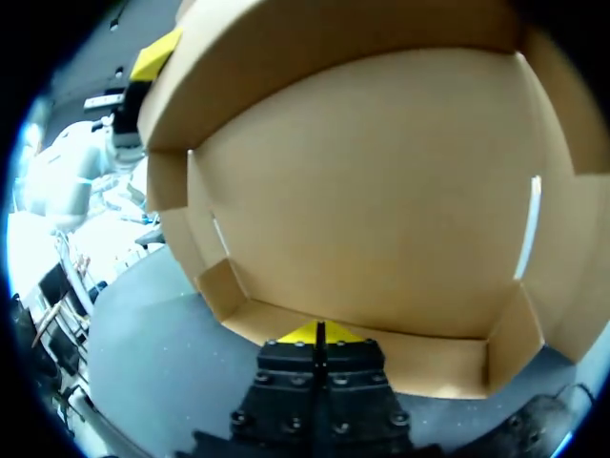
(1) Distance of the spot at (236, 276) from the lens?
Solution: roughly 15.9 cm
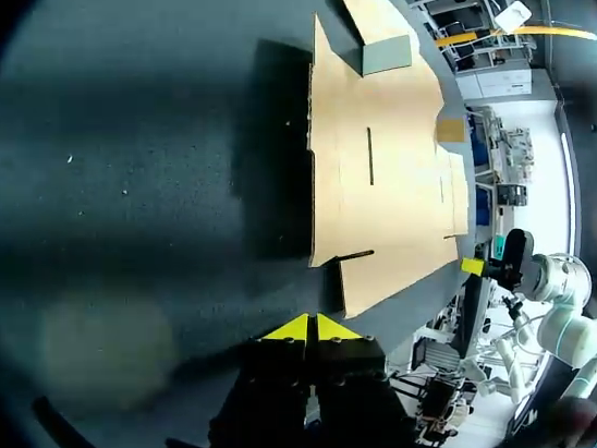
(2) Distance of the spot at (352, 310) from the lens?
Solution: roughly 13.3 cm
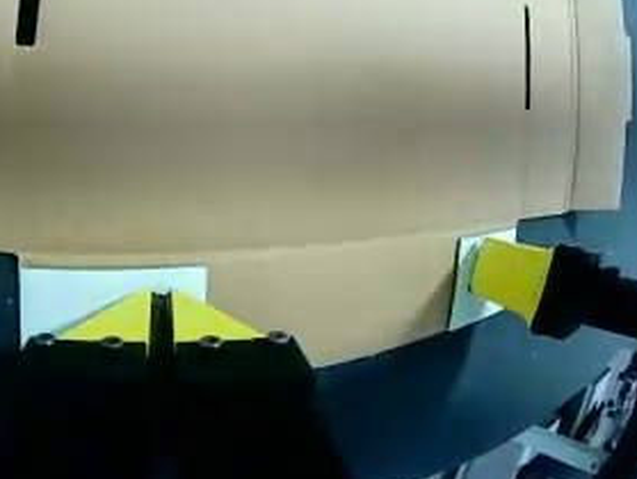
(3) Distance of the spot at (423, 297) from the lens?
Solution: roughly 16.5 cm
